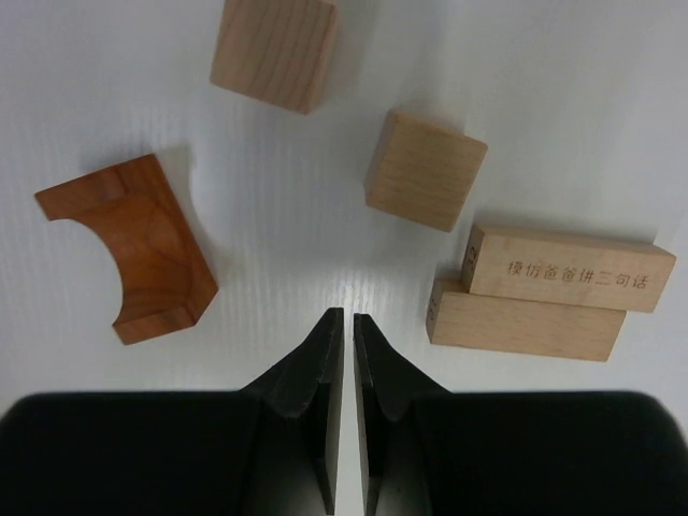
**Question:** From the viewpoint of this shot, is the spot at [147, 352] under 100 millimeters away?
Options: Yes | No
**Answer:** No

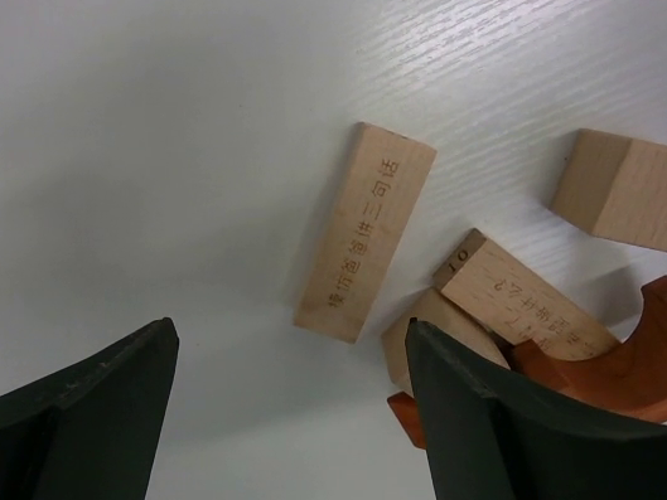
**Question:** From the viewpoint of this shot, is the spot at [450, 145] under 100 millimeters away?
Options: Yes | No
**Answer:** No

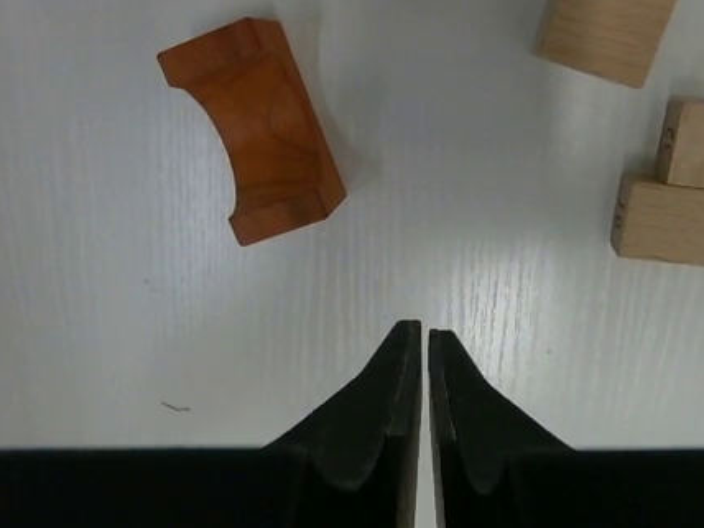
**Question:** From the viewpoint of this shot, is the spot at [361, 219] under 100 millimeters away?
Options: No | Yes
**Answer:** No

